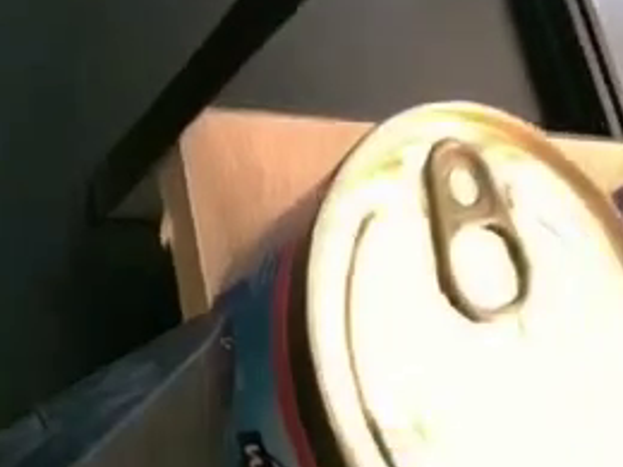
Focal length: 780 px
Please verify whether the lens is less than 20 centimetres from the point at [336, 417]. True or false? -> True.
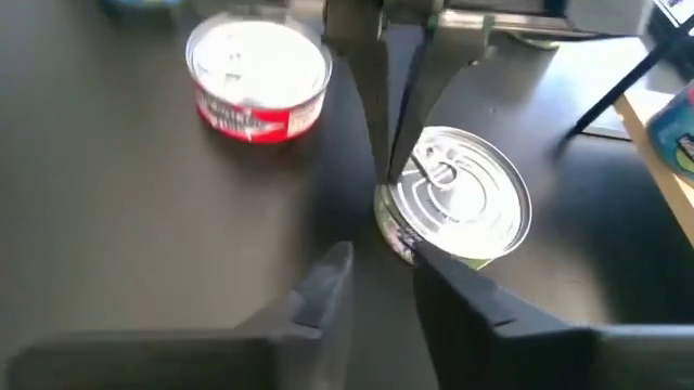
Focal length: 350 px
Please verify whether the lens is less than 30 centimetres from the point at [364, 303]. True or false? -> True.
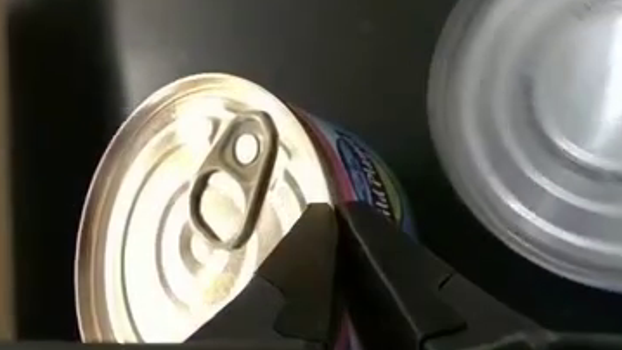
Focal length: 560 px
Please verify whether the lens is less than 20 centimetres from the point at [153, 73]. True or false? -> False.
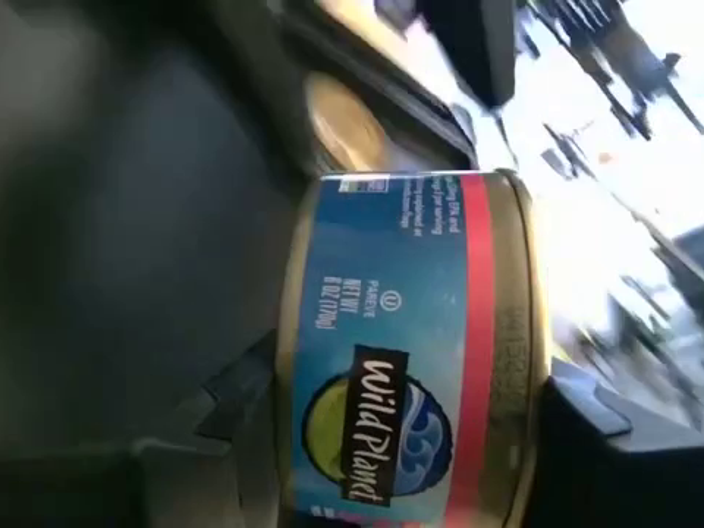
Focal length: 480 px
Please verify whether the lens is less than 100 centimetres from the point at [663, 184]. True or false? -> False.
